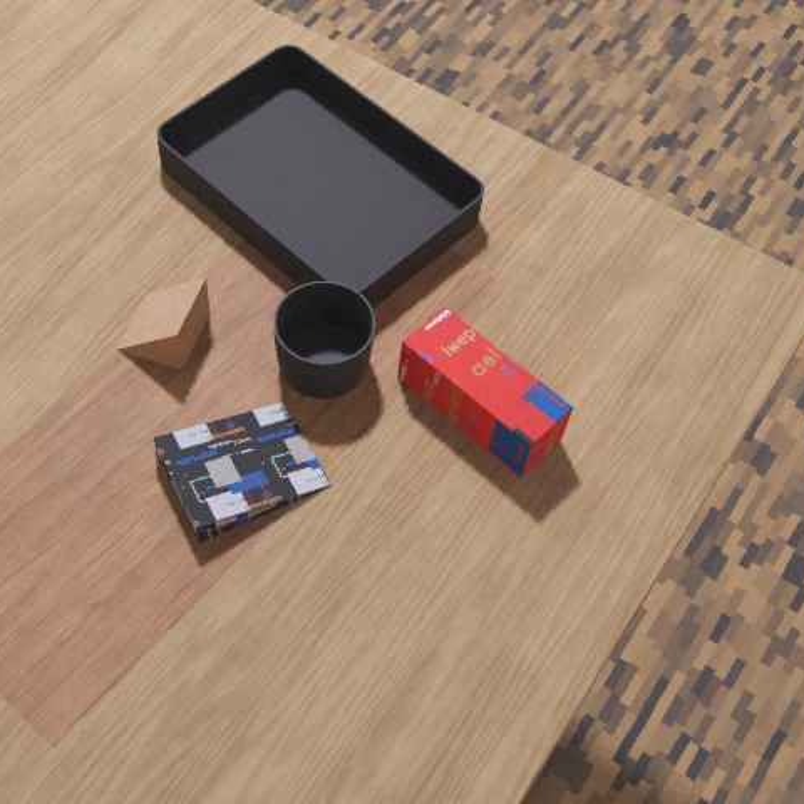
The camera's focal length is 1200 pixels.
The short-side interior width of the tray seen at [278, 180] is 18.7 cm.
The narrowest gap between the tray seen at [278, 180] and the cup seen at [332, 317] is 0.6 cm.
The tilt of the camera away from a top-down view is 32°.
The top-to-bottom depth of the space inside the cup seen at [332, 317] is 5.6 cm.
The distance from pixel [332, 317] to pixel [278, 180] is 18.7 cm.
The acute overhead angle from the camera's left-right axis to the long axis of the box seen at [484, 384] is 43°.
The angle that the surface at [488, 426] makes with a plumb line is 0°.
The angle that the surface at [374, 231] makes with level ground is 0°.
